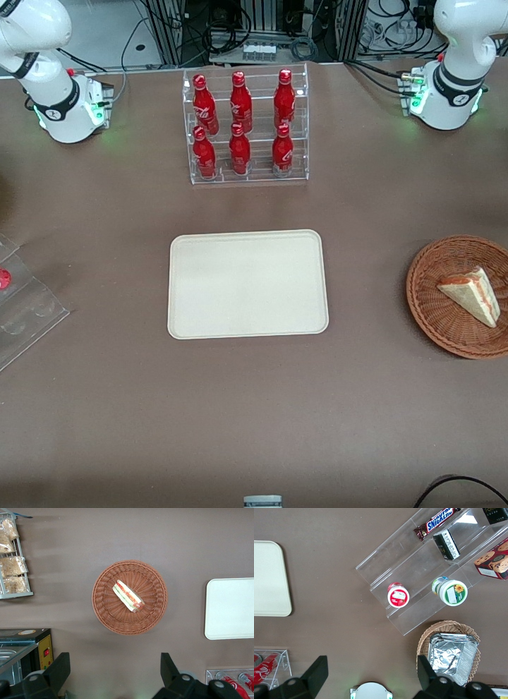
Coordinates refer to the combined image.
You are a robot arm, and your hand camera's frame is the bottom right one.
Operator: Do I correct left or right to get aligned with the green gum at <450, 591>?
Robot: right
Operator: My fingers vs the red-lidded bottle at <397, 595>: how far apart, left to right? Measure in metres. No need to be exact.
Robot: right 0.05 m
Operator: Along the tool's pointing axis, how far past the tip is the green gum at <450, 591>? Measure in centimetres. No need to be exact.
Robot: approximately 18 cm
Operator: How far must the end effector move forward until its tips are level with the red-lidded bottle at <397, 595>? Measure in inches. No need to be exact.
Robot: approximately 9 in
